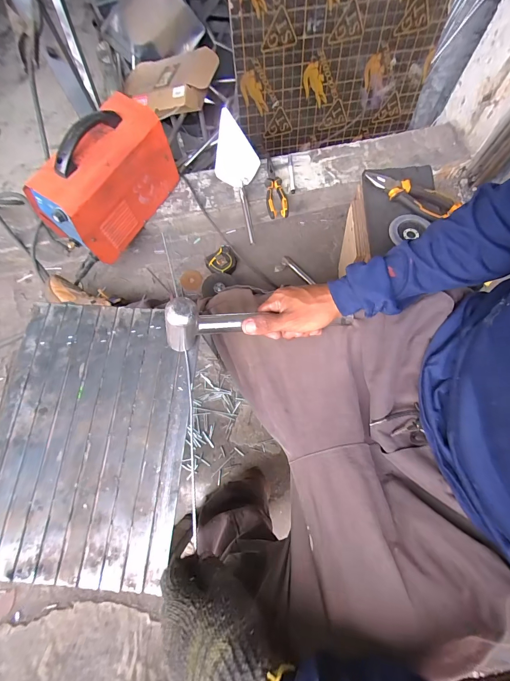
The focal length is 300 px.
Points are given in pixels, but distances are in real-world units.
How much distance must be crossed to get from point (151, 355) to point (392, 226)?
49.6cm

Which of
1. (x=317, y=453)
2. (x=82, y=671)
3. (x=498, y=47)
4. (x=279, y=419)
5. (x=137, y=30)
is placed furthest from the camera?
(x=137, y=30)

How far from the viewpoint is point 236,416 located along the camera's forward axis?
0.77m

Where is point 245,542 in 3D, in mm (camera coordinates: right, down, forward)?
(-13, 295, 445)

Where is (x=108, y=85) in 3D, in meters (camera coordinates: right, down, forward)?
(-0.685, -1.189, 1.408)

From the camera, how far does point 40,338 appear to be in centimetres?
43.5

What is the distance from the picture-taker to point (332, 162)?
878 mm

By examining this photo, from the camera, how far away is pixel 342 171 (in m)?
0.87

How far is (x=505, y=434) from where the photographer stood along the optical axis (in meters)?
0.25

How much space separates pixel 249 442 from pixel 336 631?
1.610 ft

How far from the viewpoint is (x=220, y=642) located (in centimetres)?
23.4

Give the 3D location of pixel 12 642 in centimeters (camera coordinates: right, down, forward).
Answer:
(-52.4, 65.2, 66.3)

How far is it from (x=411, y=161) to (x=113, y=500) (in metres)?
1.10

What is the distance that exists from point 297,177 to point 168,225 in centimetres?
39.5

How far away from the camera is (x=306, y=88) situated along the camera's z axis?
829 millimetres

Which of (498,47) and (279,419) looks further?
(498,47)

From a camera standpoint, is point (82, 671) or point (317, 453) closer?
point (317, 453)

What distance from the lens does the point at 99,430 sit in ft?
1.31

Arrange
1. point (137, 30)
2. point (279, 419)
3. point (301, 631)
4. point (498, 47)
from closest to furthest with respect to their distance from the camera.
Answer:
1. point (301, 631)
2. point (279, 419)
3. point (498, 47)
4. point (137, 30)

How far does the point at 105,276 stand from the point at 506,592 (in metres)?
1.00

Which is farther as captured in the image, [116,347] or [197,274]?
[197,274]

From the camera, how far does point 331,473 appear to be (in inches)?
13.63

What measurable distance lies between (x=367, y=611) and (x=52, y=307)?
533 mm
